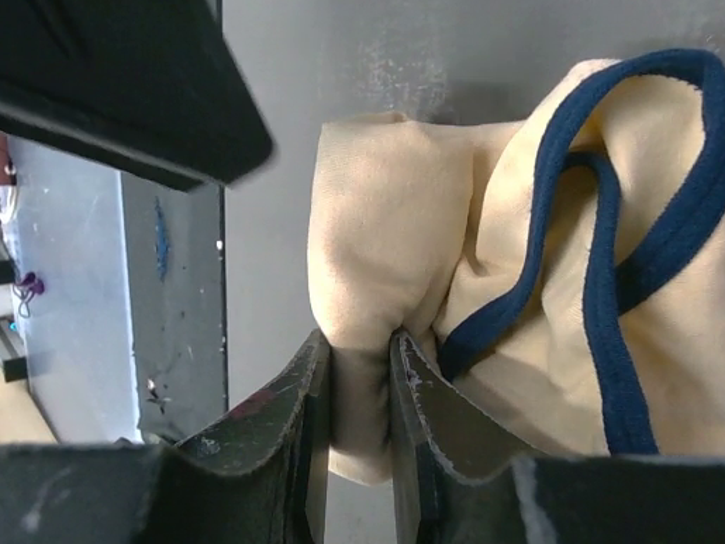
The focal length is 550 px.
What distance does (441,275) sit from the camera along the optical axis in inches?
5.16

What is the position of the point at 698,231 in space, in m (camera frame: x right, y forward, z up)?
(0.055, 0.087, 0.007)

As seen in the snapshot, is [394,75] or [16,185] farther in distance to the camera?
[16,185]

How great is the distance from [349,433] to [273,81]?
0.136 m

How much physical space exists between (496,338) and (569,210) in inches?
1.36

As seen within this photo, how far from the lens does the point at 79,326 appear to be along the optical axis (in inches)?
18.17

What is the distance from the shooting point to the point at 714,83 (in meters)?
0.085

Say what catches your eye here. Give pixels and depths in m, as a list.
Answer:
- underwear (532, 264): 0.111 m

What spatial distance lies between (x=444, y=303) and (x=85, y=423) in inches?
18.47

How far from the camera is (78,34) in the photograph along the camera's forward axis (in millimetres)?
86

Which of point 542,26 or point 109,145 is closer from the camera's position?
point 109,145

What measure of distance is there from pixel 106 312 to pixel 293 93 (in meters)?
0.270

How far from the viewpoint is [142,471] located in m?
0.033

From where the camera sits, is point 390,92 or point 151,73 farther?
point 390,92

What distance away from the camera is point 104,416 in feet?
1.444

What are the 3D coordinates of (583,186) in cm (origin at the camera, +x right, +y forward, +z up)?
(4.3, 10.6, 1.7)

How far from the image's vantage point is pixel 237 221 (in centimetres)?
24.2

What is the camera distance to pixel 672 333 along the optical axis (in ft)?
0.314
